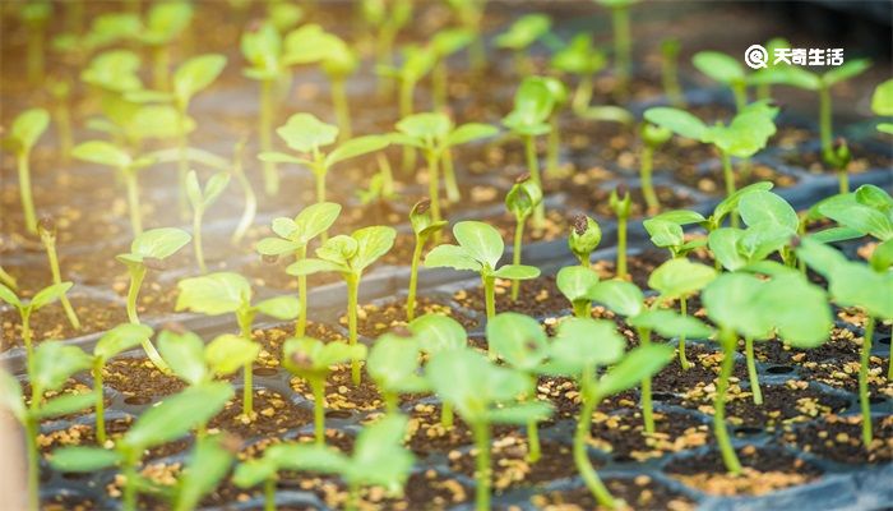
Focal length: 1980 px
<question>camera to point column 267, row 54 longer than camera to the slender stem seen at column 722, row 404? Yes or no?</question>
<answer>yes</answer>
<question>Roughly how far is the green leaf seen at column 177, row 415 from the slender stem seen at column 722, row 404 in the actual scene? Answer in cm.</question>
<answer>My estimate is 19.1 centimetres.</answer>
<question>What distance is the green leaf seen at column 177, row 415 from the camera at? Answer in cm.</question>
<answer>Roughly 58.4 centimetres from the viewpoint.</answer>
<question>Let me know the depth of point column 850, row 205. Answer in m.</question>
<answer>Depth: 0.692 metres.</answer>
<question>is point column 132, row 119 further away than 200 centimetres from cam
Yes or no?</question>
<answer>no</answer>
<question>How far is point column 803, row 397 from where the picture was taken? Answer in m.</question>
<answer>About 0.692 metres.</answer>
